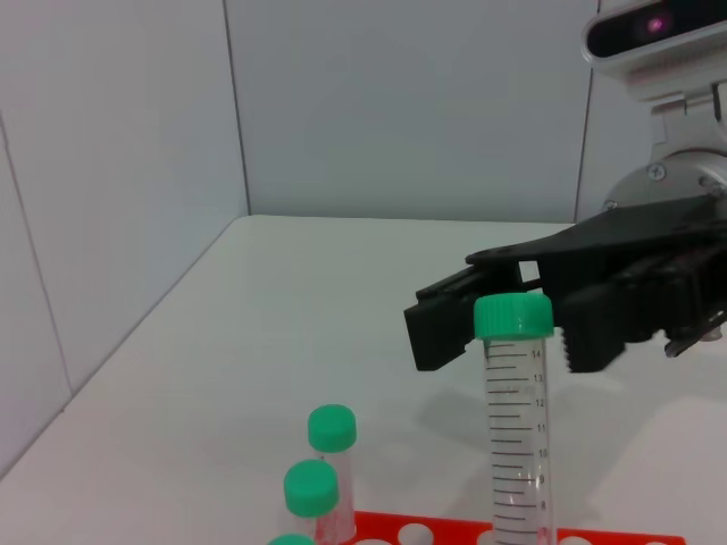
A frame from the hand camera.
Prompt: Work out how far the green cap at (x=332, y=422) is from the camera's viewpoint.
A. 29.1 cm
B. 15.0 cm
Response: A

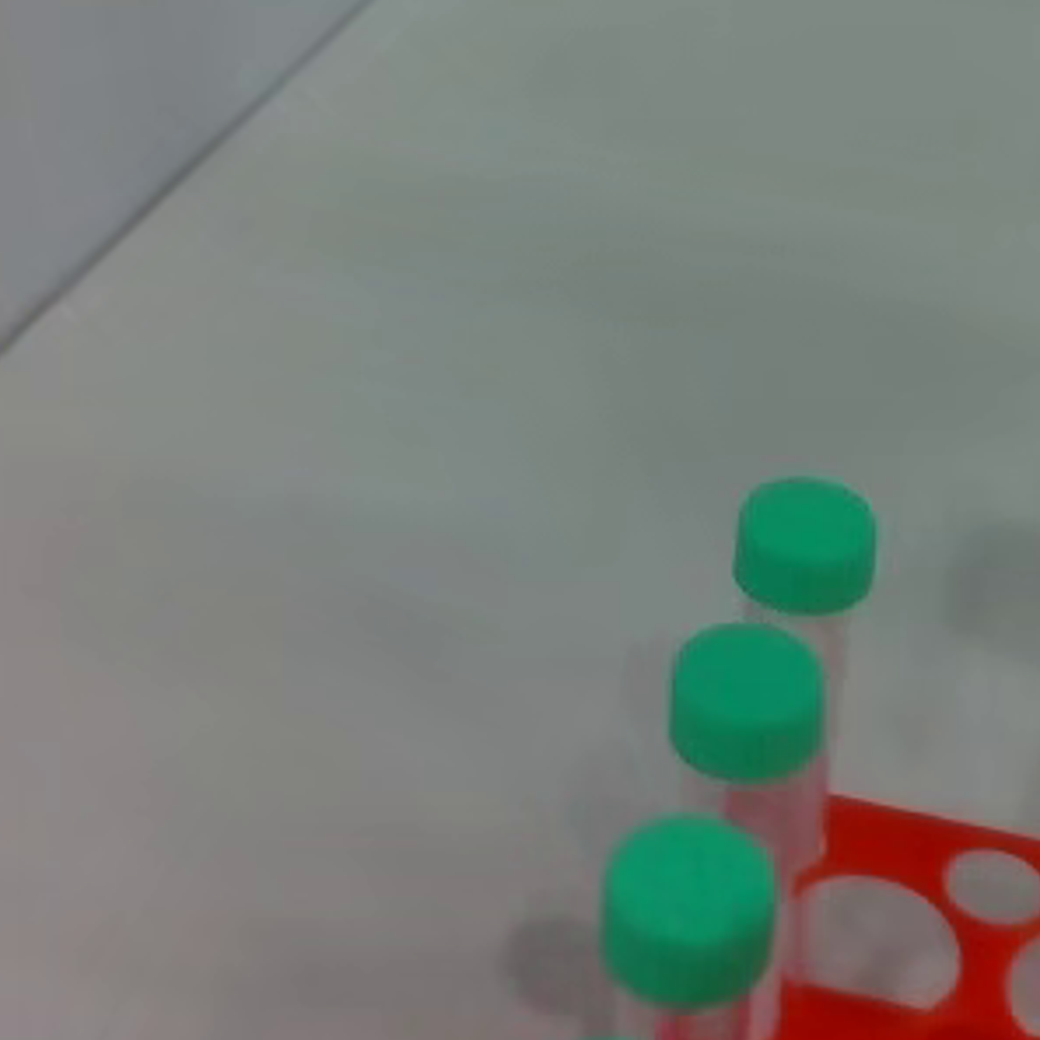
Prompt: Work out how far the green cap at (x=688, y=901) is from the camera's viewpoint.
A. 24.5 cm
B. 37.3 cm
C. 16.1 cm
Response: A

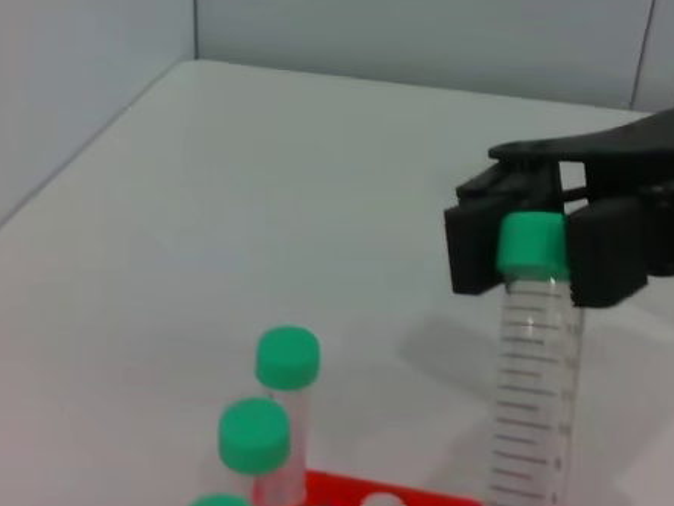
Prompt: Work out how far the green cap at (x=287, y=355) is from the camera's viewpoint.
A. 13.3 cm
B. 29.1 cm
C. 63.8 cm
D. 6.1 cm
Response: B

